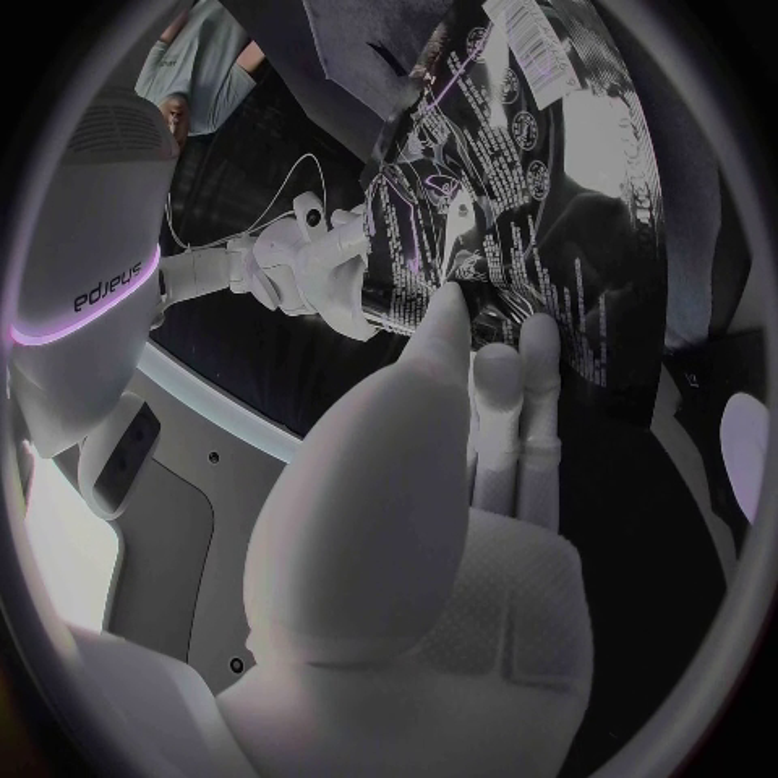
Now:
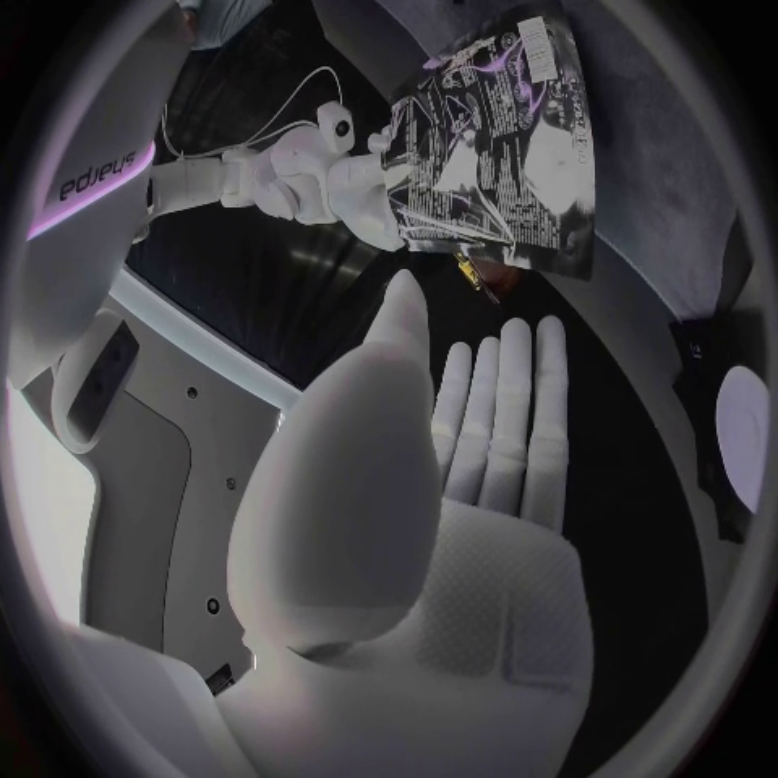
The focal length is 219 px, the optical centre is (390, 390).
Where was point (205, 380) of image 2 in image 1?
[225, 444]
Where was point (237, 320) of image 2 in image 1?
[254, 385]
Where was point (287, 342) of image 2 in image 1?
[304, 404]
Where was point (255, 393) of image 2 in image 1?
[275, 455]
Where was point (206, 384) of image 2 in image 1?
[227, 449]
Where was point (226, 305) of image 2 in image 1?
[243, 372]
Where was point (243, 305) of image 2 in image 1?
[260, 371]
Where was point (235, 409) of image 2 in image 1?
[256, 471]
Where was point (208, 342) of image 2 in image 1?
[227, 408]
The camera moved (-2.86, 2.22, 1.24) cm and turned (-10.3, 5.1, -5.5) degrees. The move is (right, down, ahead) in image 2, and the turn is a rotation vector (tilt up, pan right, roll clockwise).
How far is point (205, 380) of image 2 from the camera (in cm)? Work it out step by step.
In image 1: (225, 444)
Lens distortion: too large to triangulate
Estimated depth: about 121.8 cm
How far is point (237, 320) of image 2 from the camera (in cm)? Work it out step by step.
In image 1: (254, 385)
Lens distortion: too large to triangulate
Estimated depth: about 138.2 cm
